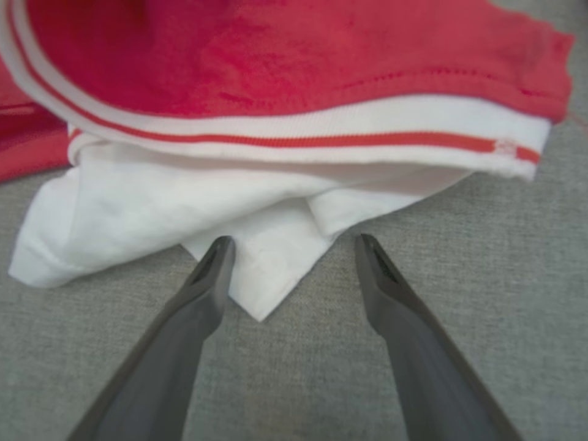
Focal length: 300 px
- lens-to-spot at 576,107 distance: 0.120 m
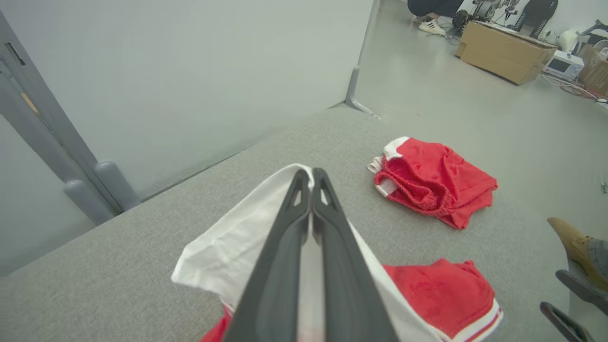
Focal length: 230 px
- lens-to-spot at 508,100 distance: 1.593 m
